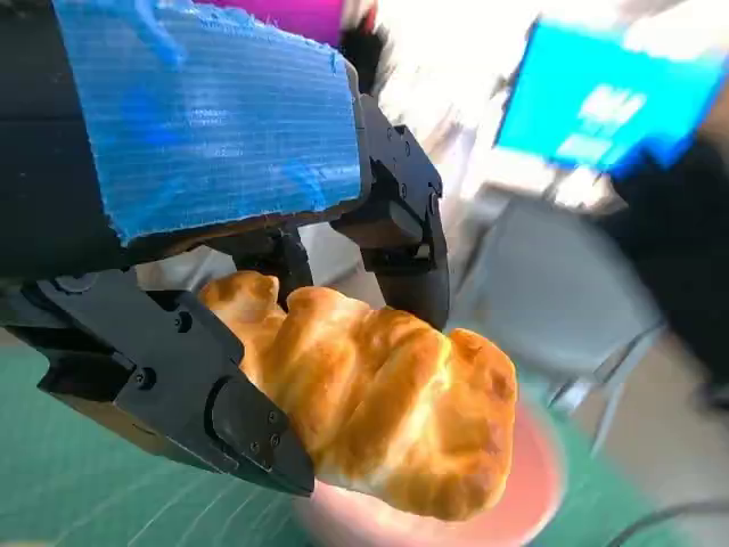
Q1. Say the depth of the spot at column 582, row 523.
A1. 39.1 centimeters

Q2. the depth at the blurred bowl at column 535, row 478?
A2. 29.4 centimeters

Q3. Kindly provide the distance between the spot at column 18, row 521 and the blurred bowl at column 535, row 478.
A3. 33.5 centimeters

